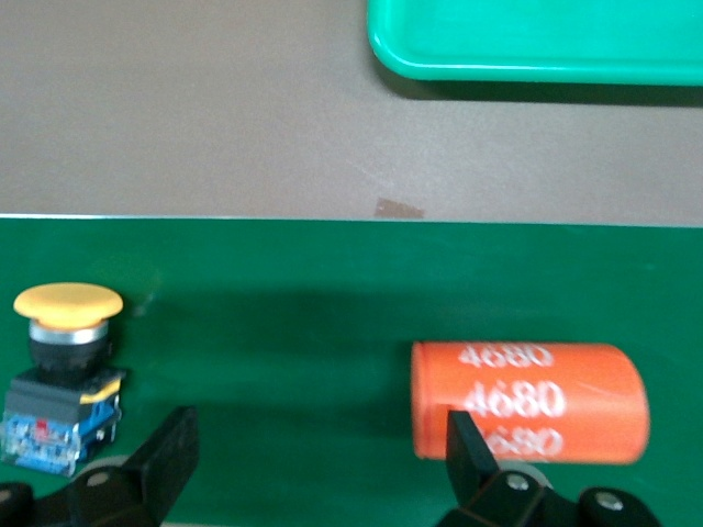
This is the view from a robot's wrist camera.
Measured in real life, the narrower of the yellow button and the orange cylinder is the yellow button.
The horizontal direction the yellow button must move in the image to reach the green tray at (547,41) is right.
If the yellow button were picked up and set down at the orange cylinder, it would have traveled across the image to the right.
the orange cylinder is the destination; in depth from the camera, the green tray at (547,41) goes closer
